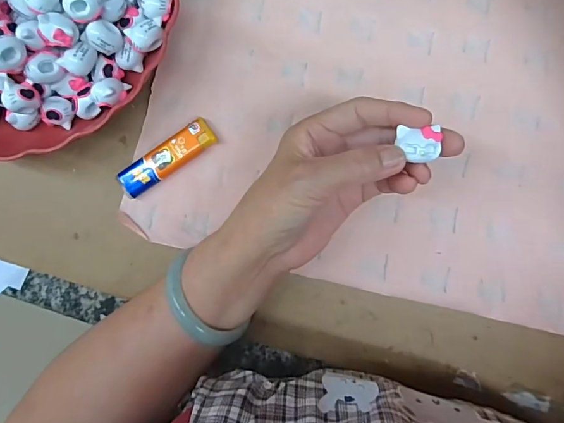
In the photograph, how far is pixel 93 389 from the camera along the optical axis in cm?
28.6

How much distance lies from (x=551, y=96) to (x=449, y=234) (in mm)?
132

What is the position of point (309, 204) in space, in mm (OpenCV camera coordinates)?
(15, -6, 242)

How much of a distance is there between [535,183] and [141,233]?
0.985 ft

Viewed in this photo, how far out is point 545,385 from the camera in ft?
1.122

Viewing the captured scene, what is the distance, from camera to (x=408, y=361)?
336 millimetres

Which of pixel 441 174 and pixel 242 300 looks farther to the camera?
pixel 441 174

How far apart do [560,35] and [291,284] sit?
11.09 inches

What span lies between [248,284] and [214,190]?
3.30 inches

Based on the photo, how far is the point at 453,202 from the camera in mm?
329

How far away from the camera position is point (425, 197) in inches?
12.92

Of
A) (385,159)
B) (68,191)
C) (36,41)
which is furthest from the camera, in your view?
(68,191)

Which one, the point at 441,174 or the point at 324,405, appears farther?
the point at 441,174

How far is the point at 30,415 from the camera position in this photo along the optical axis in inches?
11.76

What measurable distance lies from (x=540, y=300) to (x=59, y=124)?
381 mm

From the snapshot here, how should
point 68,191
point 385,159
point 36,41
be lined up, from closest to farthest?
point 385,159
point 36,41
point 68,191

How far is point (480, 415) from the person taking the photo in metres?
0.262

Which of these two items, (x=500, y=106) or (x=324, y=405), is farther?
(x=500, y=106)

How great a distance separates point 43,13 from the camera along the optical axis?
0.256m

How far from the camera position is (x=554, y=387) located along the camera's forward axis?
13.49 inches

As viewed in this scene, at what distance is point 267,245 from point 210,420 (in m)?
0.094

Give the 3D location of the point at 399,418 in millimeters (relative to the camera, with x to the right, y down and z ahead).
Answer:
(57, 100, 232)

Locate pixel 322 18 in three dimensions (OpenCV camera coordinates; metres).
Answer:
(0.032, -0.155, 0.317)
